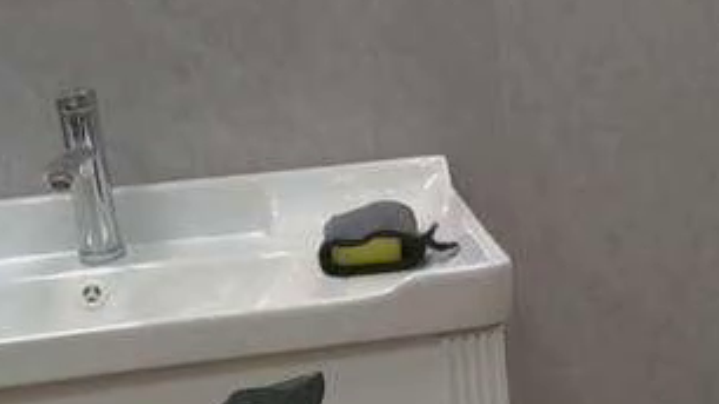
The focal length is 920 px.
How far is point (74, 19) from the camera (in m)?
1.058
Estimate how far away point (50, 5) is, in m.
1.051
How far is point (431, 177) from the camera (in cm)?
111.5
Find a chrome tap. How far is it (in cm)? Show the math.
Location: (78, 174)
Endpoints: (62, 94), (96, 265)
Size in pixels = sqrt((96 - 62)^2 + (265 - 94)^2) = 174 px
True size: about 19.4 cm
Depth = focal length * true size / size in pixels = 920 * 19.4 / 174 = 102.6 cm
